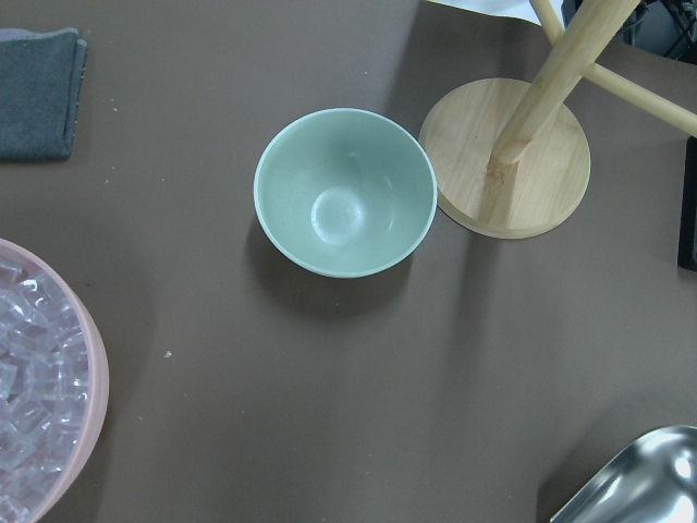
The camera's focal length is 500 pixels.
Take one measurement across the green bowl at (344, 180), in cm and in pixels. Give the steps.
Real span ≈ 13.3 cm
Edges: (254, 192), (436, 192)
Span in the image = 436 − 254 = 182 px
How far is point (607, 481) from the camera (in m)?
0.349
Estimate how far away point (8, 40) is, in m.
0.443
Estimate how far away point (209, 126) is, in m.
0.440
